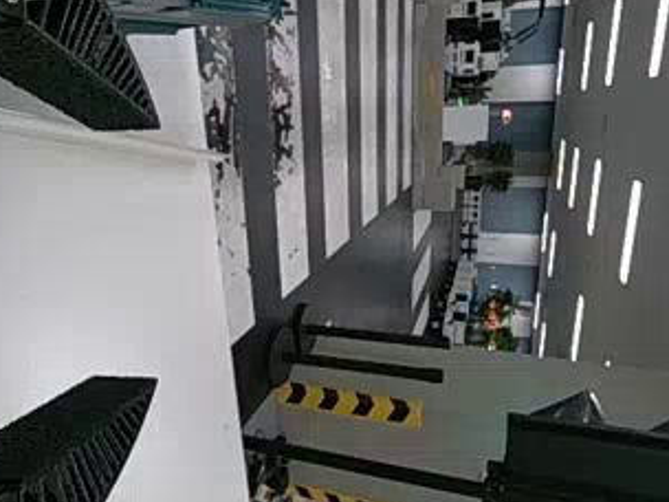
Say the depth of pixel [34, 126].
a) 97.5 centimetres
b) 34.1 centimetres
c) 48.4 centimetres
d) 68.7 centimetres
b
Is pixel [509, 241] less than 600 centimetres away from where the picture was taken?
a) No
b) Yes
a
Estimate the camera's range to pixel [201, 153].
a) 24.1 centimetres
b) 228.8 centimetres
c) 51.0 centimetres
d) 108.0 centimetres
c
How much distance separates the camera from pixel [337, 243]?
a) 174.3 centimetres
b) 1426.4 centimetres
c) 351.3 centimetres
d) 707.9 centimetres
c
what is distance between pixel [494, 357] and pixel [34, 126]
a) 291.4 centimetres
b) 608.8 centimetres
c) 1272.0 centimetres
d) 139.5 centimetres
a
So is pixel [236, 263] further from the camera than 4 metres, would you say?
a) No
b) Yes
a
